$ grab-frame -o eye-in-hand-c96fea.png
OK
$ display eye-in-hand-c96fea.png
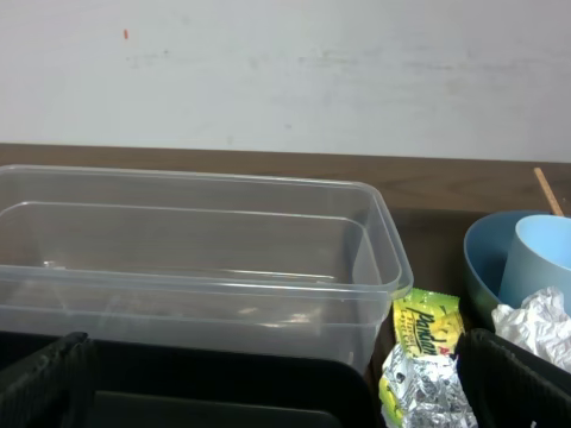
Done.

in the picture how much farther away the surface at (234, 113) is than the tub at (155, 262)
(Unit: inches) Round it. Approximately 9 inches
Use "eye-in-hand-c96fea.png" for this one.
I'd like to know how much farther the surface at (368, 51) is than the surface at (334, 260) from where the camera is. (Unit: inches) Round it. Approximately 8 inches
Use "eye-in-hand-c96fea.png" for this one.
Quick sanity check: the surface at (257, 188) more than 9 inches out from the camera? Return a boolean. True
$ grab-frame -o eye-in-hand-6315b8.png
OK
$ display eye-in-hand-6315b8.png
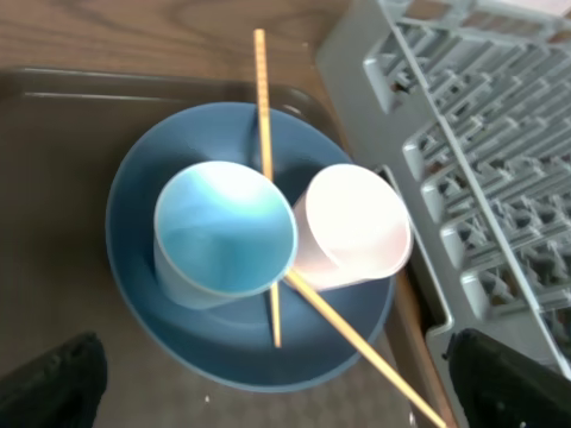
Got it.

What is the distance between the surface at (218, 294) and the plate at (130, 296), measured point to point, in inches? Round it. Approximately 2 inches
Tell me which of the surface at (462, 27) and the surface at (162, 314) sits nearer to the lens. The surface at (162, 314)
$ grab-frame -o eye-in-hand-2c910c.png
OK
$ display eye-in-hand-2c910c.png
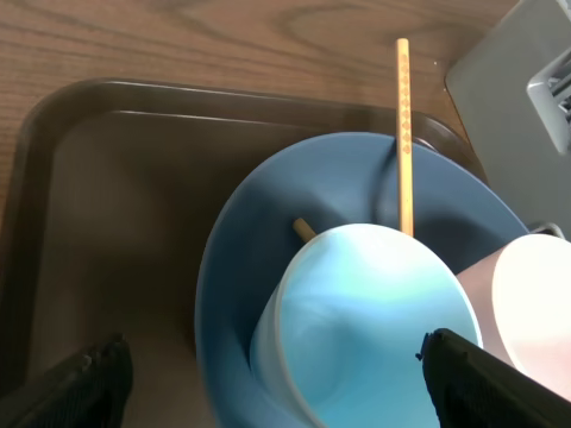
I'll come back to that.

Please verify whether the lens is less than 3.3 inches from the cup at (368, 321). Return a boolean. False
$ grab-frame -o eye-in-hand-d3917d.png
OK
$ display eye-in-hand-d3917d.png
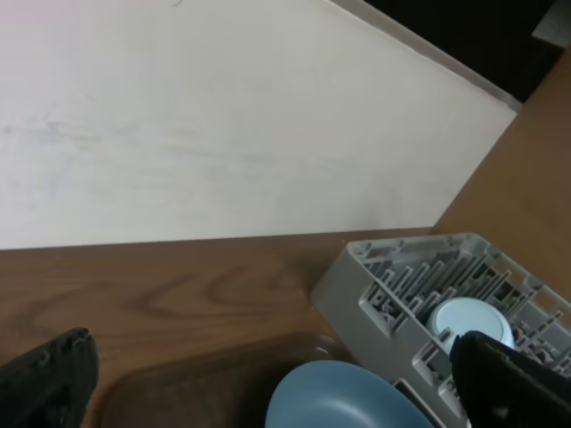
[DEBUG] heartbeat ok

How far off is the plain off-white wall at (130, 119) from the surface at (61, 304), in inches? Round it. Approximately 8 inches
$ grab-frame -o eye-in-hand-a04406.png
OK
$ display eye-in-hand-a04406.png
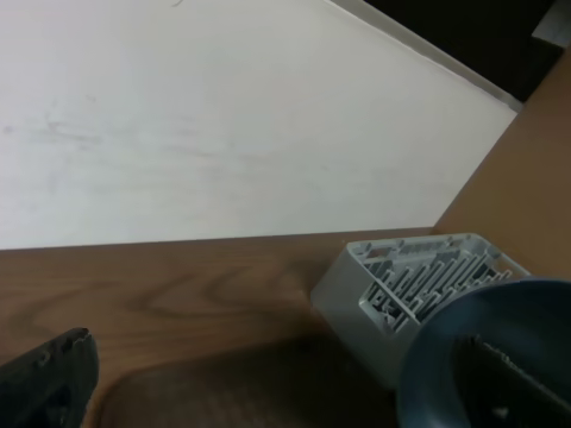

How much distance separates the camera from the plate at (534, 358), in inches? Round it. Approximately 12 inches
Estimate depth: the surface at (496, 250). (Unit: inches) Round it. Approximately 33 inches
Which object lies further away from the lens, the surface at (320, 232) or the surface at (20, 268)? The surface at (320, 232)
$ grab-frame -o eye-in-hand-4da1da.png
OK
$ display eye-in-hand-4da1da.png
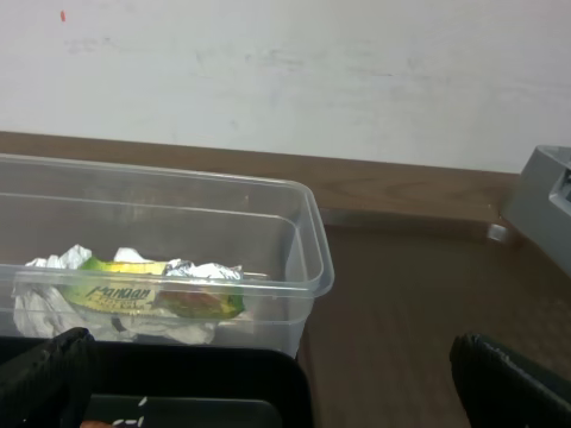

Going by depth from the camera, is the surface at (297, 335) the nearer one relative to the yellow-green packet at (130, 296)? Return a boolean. False
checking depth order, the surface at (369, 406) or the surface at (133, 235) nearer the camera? The surface at (369, 406)
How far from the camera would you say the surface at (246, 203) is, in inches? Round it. Approximately 13 inches
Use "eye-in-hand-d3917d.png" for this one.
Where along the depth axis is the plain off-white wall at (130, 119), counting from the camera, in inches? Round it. Approximately 16 inches
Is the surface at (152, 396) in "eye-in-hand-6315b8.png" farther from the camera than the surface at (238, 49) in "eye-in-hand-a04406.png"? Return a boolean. False
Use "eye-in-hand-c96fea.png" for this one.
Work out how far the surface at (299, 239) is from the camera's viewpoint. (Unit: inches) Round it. Approximately 14 inches
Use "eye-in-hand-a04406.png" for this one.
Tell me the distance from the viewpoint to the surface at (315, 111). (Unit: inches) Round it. Approximately 23 inches
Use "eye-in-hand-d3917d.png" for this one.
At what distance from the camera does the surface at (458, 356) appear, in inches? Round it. Approximately 4 inches
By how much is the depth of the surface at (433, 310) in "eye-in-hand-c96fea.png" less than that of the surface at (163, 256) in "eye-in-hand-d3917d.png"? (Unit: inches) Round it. 8 inches
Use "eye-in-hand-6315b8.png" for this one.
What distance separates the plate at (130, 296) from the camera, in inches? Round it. Approximately 8 inches
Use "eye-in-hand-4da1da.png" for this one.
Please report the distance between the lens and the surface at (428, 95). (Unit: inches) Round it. Approximately 24 inches
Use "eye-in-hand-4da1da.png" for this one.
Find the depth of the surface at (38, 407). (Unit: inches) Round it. Approximately 3 inches
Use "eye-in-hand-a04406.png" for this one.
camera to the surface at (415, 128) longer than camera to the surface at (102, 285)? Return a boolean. True
